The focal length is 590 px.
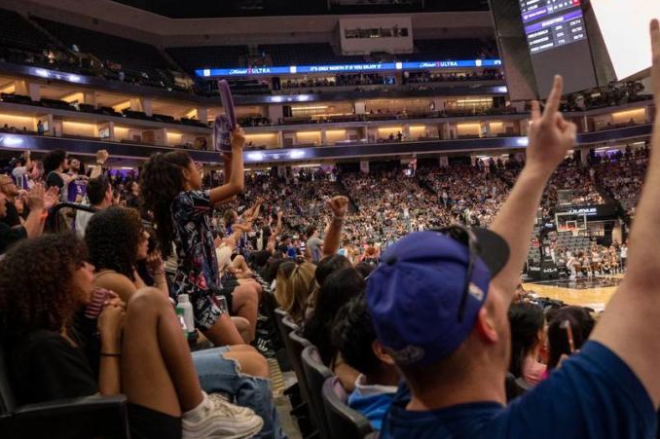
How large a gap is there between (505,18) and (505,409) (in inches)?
377

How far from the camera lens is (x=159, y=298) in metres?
2.18

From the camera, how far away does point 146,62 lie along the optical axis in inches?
1362

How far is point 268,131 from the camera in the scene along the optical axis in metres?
36.5

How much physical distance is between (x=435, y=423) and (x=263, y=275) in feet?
24.7

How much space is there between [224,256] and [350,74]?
1350 inches

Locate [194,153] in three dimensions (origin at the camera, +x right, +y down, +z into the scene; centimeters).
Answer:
(-731, -357, 3142)

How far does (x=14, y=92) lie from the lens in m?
28.5

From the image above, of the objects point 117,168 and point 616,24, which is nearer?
point 616,24

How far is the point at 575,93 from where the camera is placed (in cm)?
846

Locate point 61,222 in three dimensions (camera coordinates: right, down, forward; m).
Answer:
(-1.86, 0.02, 4.03)

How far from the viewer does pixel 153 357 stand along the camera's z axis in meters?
2.17

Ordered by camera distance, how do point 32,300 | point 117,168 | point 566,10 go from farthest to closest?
1. point 117,168
2. point 566,10
3. point 32,300

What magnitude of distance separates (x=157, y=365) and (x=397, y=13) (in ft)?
131

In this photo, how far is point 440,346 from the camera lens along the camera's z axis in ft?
3.09

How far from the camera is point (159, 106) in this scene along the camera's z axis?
1384 inches

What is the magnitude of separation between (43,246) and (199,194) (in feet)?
3.96

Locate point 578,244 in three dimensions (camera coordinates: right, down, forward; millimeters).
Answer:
(8771, 890, 20753)

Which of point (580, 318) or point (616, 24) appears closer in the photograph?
point (580, 318)

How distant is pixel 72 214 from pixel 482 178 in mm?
32782

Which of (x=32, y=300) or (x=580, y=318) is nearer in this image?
(x=32, y=300)

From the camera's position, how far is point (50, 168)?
17.4ft

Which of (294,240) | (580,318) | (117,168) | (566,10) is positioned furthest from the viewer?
(117,168)
